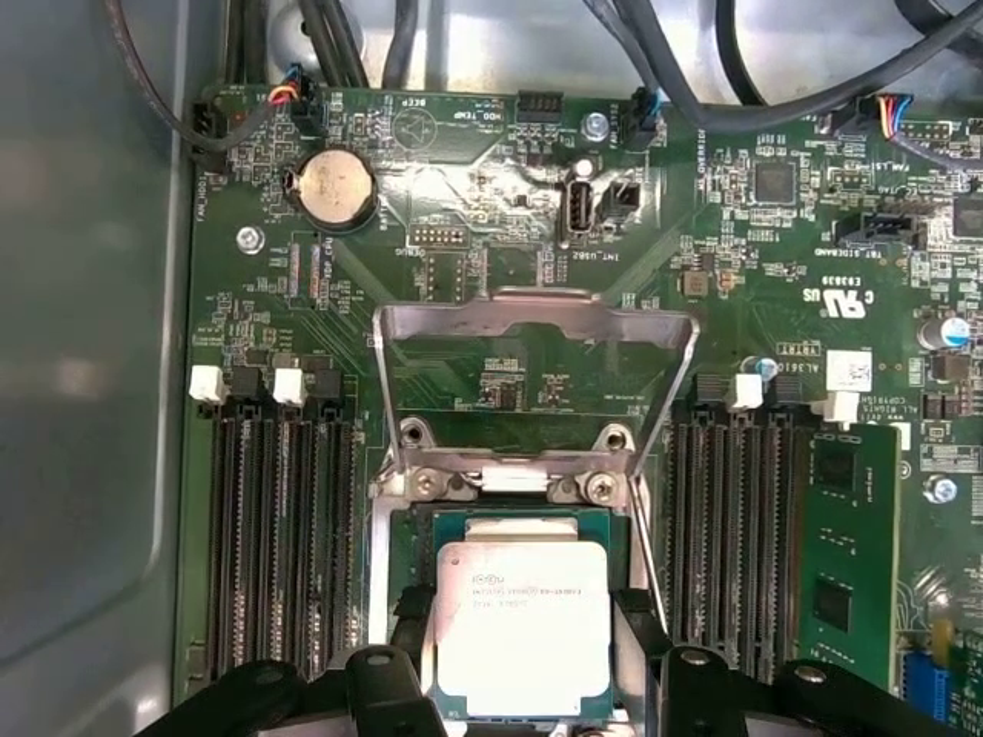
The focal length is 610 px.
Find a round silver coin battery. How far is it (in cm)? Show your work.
Position in the image: (337, 188)
Opposite edges: (315, 154), (352, 230)
Apparent size = sqrt((352 - 315)^2 + (230 - 154)^2) = 85 px
Real size ≈ 2.2 cm
Distance = focal length * real size / apparent size = 610 * 2.2 / 85 = 15.8 cm
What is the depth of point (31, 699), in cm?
11.4
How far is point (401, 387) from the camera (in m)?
0.167
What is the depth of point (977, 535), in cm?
17.0
